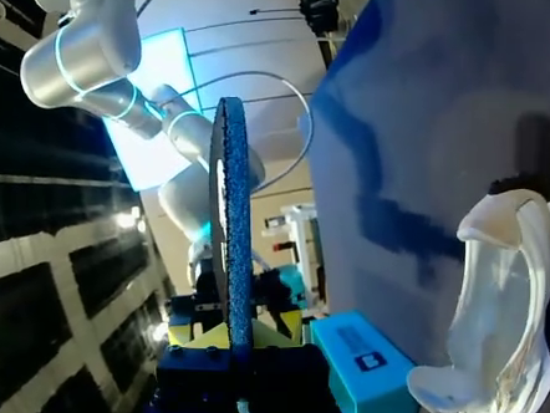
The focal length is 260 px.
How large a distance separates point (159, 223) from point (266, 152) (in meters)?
1.13

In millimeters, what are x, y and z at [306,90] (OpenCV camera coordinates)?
(295, -1012, 2133)

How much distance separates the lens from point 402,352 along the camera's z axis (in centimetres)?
43.1

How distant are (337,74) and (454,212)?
0.41m

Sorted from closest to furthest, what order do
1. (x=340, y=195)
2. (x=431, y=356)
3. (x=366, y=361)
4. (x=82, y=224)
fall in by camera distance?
(x=431, y=356), (x=366, y=361), (x=340, y=195), (x=82, y=224)

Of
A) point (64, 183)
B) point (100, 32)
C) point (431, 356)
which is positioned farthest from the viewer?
point (64, 183)

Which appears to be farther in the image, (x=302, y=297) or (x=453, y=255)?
(x=302, y=297)

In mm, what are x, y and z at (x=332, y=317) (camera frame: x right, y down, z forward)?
(167, 306, 675)

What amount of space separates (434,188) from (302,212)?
1537 mm

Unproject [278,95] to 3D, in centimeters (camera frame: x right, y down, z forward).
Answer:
(4.3, -92.6, 205.8)

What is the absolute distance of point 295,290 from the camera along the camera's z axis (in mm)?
1832

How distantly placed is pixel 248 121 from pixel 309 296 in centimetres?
145.0

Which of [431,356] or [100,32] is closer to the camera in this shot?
[100,32]

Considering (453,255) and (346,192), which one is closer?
(453,255)

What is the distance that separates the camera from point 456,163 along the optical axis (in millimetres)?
268

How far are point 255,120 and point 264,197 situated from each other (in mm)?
647

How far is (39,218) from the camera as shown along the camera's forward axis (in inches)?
113.76

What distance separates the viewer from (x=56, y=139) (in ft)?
11.53

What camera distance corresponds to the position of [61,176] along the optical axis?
140.34 inches

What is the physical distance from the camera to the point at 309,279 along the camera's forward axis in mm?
1812

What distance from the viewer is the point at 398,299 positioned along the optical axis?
1.492 feet

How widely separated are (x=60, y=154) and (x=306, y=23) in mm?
4580

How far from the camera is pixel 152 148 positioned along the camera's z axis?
1595 millimetres
